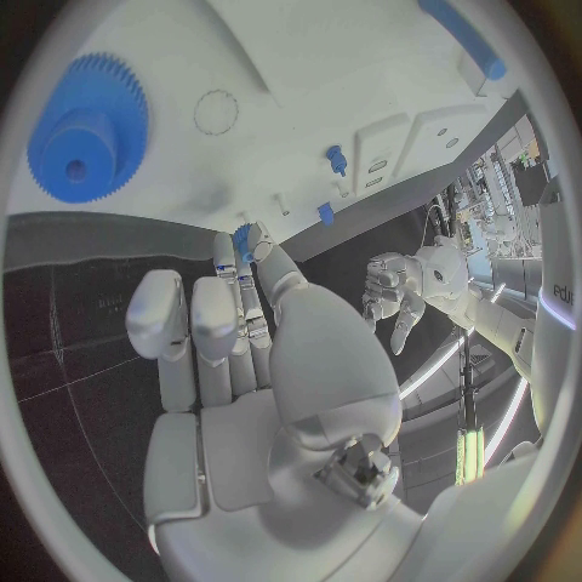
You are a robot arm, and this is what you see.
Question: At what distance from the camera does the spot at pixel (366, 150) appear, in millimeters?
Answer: The spot at pixel (366, 150) sits about 118 mm away.

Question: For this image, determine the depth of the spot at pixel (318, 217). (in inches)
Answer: The camera is 10.8 in from the spot at pixel (318, 217).

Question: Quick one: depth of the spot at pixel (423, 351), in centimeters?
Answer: Close to 111.1 cm.

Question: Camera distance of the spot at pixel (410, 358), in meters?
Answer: Close to 1.106 m.

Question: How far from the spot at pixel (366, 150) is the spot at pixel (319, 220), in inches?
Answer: They're about 6.7 in apart.

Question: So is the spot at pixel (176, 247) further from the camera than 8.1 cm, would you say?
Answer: Yes

